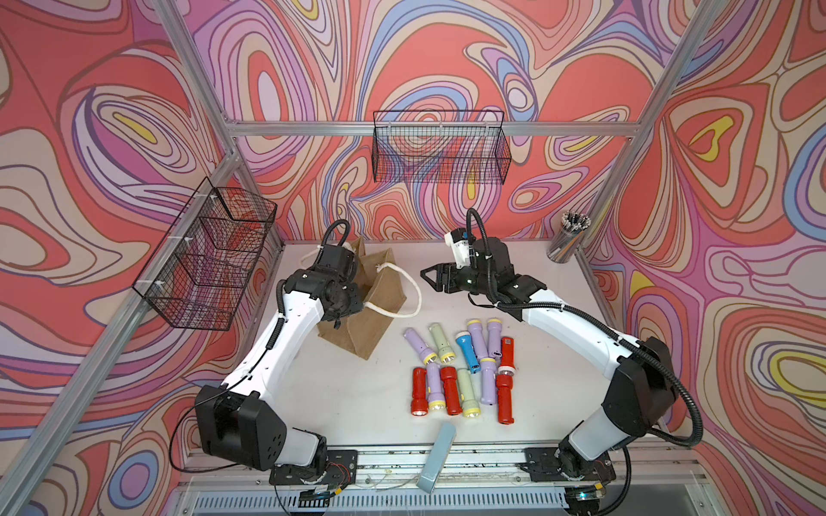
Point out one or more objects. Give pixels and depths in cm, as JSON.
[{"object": "grey blue rectangular block", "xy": [431, 473], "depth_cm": 70.3}, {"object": "silver metal pen cup", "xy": [560, 250], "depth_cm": 112.1}]
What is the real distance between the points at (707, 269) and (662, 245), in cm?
15.0
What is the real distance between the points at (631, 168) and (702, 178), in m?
0.270
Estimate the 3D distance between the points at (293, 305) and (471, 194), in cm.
79.6
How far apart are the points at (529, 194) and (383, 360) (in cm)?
74.9
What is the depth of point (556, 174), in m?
1.045
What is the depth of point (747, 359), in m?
0.634
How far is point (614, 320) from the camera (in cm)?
106.4
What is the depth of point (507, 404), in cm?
82.1
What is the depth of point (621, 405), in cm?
46.4
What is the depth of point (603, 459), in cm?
75.5
